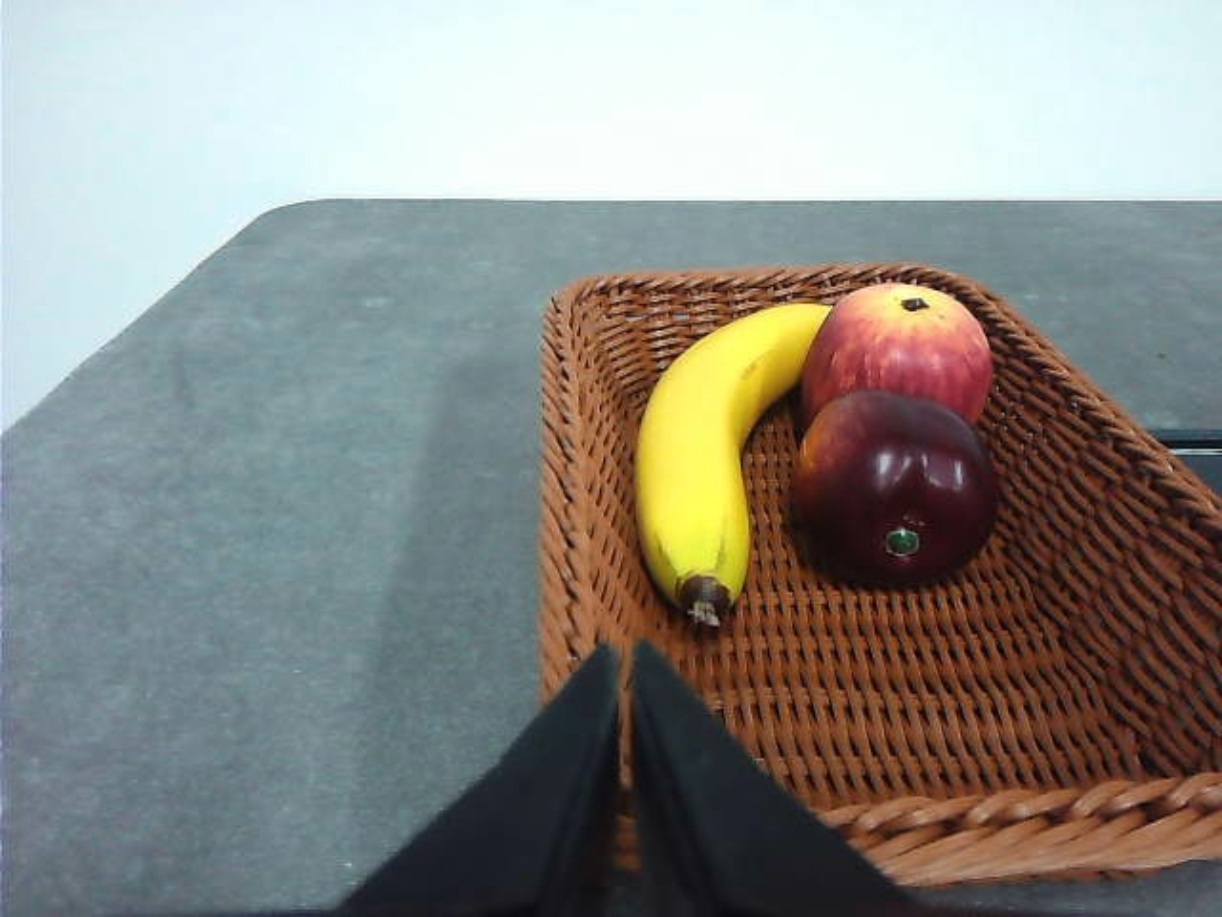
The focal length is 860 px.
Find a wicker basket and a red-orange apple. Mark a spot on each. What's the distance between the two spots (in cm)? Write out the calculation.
Wicker basket: pixel (1070, 574), depth: about 28.3 cm
Red-orange apple: pixel (900, 346), depth: about 31.6 cm
Difference across the image: about 9.0 cm
Depth difference = 31.6 - 28.3 = 3.3 cm
Straight-line distance = sqrt(difference across the image^2 + depth difference^2) = sqrt(9.0^2 + 3.3^2) = 9.6 cm
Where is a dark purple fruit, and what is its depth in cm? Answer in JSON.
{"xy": [894, 490], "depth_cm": 27.0}
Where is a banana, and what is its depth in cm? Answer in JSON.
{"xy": [697, 459], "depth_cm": 29.3}
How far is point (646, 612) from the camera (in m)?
0.271
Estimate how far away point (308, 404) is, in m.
0.424
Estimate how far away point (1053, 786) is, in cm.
23.4
